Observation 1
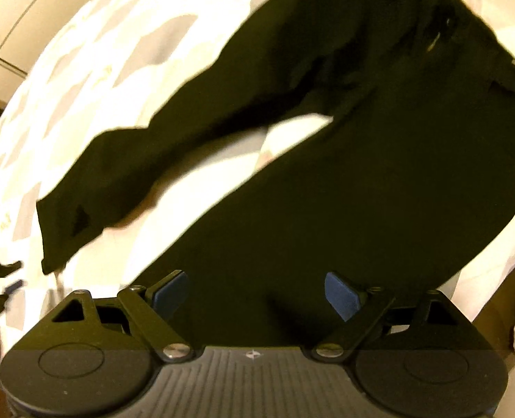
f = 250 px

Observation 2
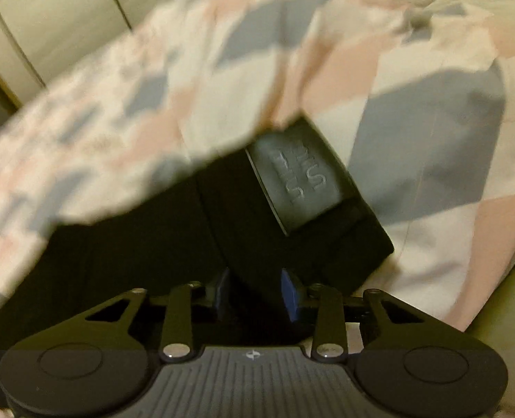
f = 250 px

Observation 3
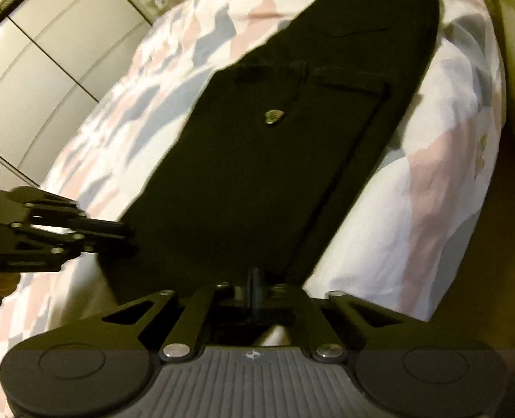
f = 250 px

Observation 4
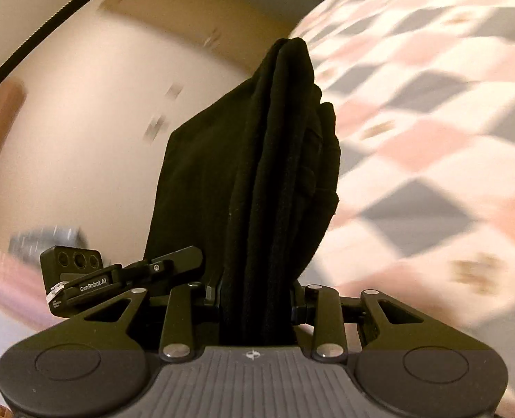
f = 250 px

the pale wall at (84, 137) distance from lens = 1603 mm
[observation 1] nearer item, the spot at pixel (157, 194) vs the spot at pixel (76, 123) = the spot at pixel (157, 194)
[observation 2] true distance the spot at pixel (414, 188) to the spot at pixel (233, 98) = 216 mm
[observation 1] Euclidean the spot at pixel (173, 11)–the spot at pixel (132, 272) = 564 mm
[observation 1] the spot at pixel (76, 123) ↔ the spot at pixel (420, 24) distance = 668 mm
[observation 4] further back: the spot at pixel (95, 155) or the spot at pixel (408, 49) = the spot at pixel (95, 155)
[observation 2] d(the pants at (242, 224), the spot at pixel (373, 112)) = 142 mm
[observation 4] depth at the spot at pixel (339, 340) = 60 mm
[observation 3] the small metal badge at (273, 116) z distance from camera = 217 mm
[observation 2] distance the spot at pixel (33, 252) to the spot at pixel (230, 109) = 353 mm
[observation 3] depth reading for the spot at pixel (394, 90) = 175 mm
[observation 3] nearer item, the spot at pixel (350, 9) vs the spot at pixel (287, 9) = the spot at pixel (350, 9)
